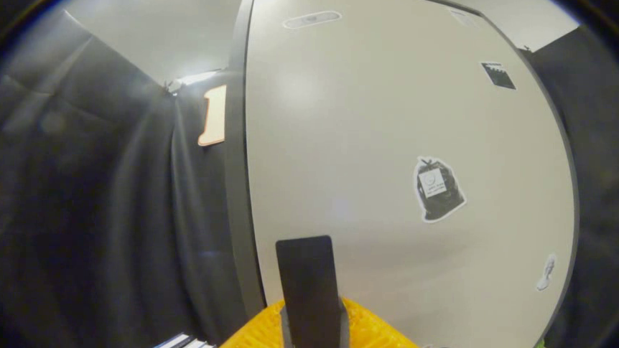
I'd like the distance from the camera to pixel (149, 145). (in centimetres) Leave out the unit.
73

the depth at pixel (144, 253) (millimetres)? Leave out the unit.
576

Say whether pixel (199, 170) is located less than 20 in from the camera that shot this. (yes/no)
No.

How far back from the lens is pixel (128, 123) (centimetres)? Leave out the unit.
63

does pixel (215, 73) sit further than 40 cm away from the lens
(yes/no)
Yes.

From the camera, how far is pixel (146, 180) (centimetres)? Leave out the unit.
68

